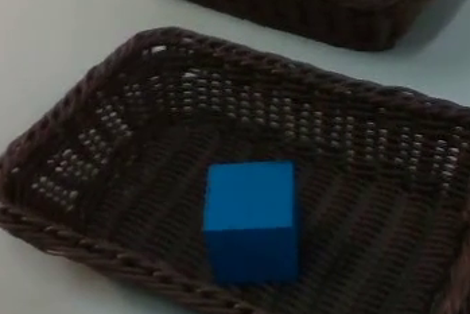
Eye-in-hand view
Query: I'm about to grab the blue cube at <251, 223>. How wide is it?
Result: Around 5.1 cm
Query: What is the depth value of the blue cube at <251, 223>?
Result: Around 44.4 cm
